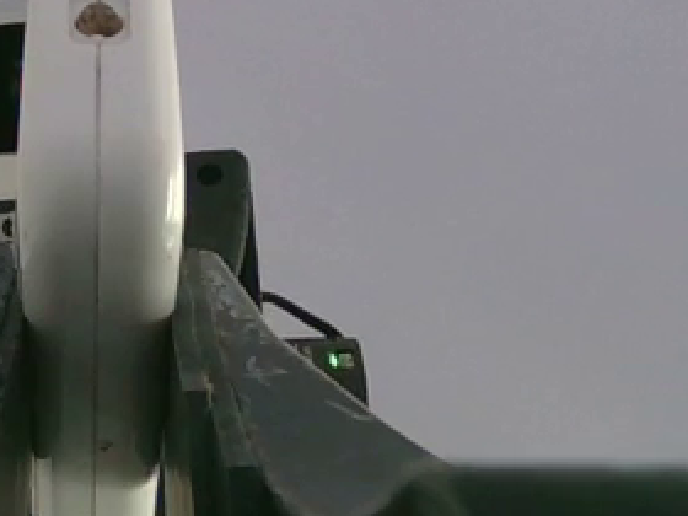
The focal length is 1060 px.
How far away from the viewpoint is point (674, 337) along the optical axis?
2.815 feet

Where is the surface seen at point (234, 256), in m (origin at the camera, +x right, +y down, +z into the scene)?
(-0.027, 0.000, 0.261)

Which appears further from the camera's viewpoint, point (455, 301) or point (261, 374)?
point (455, 301)

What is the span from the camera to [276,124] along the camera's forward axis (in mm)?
827

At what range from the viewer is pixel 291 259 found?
846 millimetres

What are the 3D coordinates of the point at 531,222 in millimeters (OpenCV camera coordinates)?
(136, -29, 842)

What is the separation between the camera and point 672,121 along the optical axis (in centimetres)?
82.9

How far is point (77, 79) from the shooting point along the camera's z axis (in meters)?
0.107

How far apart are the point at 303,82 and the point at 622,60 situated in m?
0.233

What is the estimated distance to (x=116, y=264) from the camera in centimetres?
10.9

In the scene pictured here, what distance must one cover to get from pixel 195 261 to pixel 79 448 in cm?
2.7

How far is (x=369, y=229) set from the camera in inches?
33.20

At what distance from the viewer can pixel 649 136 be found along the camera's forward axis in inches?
32.73

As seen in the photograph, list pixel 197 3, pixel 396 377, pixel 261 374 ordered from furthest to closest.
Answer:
pixel 396 377 > pixel 197 3 > pixel 261 374

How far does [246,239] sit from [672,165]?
614mm

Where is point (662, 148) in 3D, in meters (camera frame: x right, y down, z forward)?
(0.227, -0.083, 0.832)

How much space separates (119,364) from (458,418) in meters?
0.768

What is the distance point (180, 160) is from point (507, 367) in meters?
0.769

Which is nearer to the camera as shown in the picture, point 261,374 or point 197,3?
point 261,374

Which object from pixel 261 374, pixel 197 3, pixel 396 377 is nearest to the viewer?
pixel 261 374

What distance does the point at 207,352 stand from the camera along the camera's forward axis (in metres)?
0.103

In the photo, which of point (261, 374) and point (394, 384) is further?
point (394, 384)
